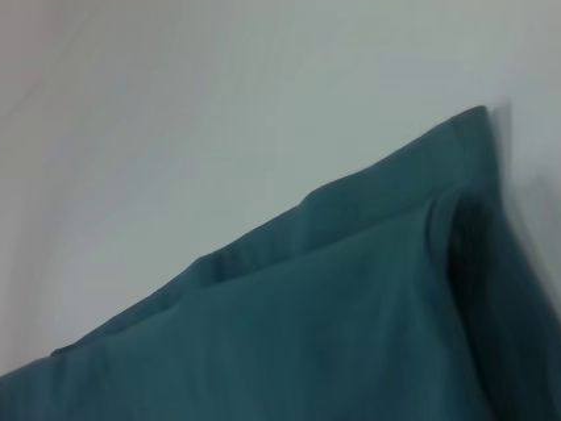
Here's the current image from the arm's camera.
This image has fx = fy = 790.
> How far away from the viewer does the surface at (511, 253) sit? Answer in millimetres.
239 millimetres
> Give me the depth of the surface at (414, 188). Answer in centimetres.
28.1 centimetres
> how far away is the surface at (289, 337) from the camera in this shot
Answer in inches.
11.6 inches
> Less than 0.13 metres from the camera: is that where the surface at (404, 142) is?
No
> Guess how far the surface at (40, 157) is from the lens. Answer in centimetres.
68.8 centimetres
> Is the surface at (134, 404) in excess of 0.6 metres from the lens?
No
